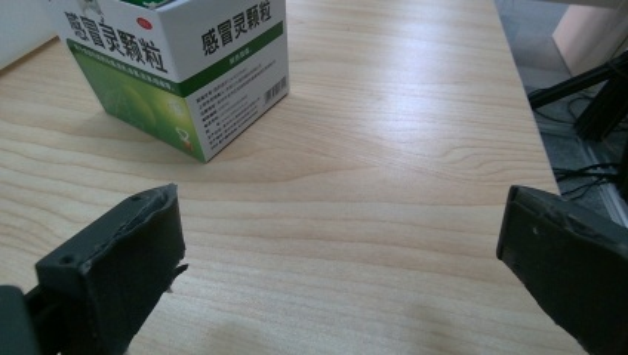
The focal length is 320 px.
Distance of the point at 67,185 from the lens, in meters? Digits only.
0.151
Distance of the point at 259,249 from the lens, in meters? Digits only.
0.128
Distance of the point at 248,240 from the lens, in meters? Digits only.
0.131
Distance of the point at 322,27 from the lens, in meters? Digits only.
0.270
Distance of the point at 169,34 from the lens, in meters? Digits only.
0.115
Distance of the point at 362,150 from the lens, in meters? Digits only.
0.167
From the viewpoint of this shot, is the point at 538,56 under 2.8 m away? Write 1 for yes and 0 for no.
1
Determine the distance from the point at 169,34 to the point at 538,56. Give it in meters. Digits only.
1.832
